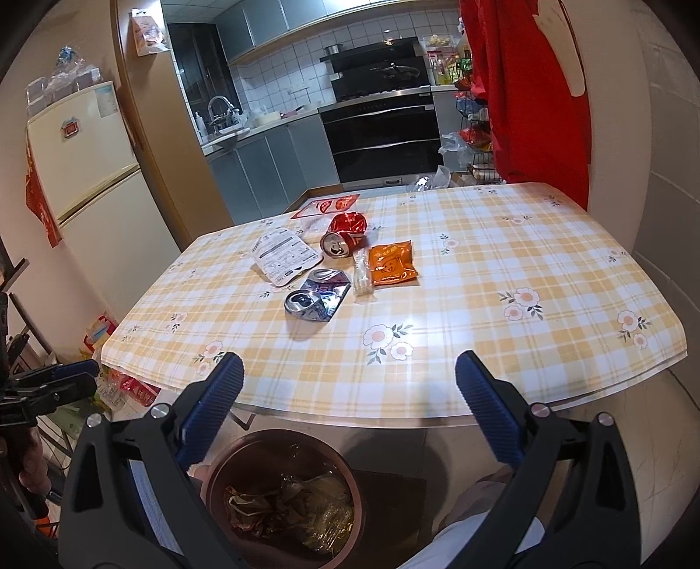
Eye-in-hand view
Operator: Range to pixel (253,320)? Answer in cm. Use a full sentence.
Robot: Pixel (253,320) sits 42.8 cm from the camera.
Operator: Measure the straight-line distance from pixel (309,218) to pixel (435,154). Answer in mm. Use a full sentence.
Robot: In the real scene, pixel (309,218) and pixel (435,154) are separated by 1646 mm, point to point.
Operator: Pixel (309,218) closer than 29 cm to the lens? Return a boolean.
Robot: false
